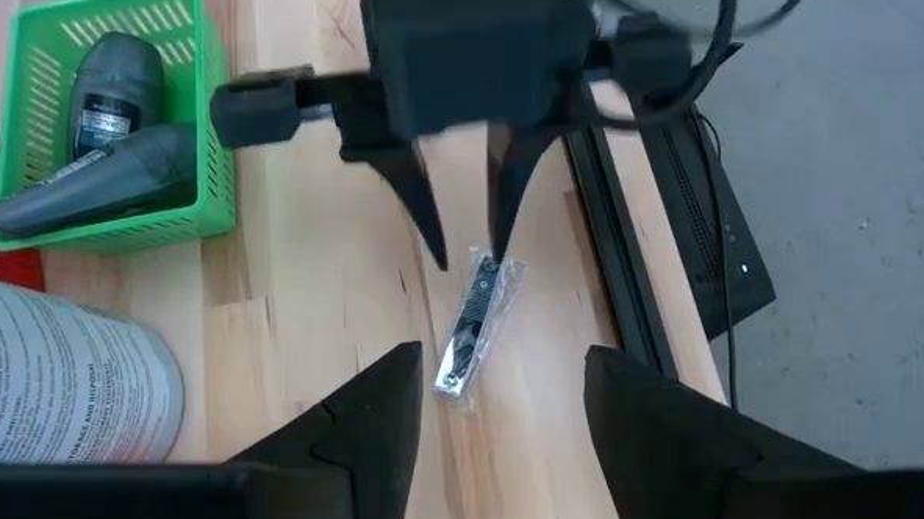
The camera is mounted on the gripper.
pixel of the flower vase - Flower vase not visible.
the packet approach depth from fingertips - 0.148 meters.
